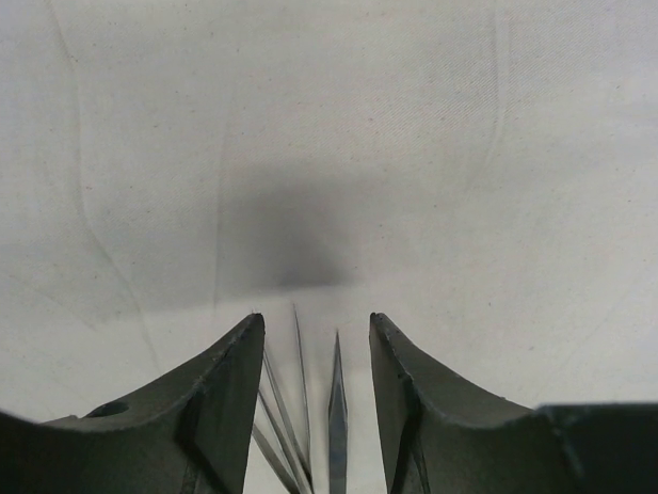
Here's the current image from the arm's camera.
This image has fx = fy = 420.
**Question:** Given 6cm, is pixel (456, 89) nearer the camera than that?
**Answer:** no

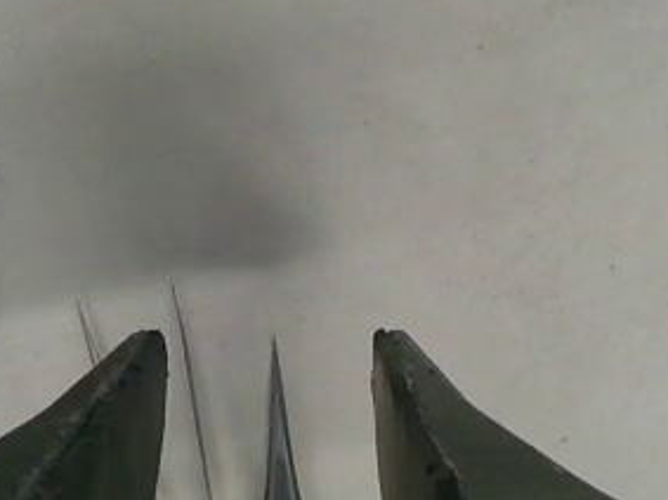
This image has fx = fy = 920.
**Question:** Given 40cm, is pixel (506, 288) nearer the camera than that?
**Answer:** yes

